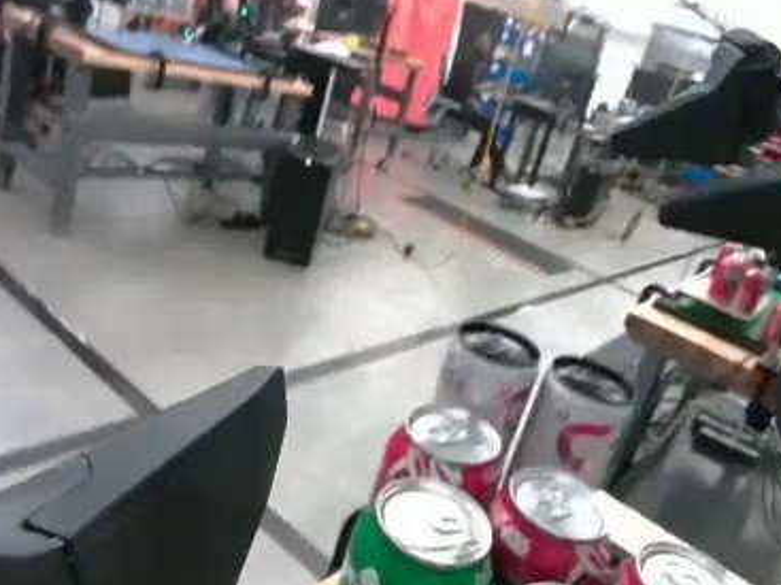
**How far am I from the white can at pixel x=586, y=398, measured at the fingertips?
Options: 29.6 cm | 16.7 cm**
29.6 cm

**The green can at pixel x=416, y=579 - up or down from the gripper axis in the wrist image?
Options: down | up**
down

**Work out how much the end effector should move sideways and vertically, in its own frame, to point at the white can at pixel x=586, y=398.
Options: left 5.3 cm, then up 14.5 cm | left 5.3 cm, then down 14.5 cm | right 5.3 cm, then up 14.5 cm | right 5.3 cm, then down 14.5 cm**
right 5.3 cm, then down 14.5 cm

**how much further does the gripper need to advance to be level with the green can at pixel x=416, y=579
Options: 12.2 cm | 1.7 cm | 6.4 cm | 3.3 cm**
12.2 cm

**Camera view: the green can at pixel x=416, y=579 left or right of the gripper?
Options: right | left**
left

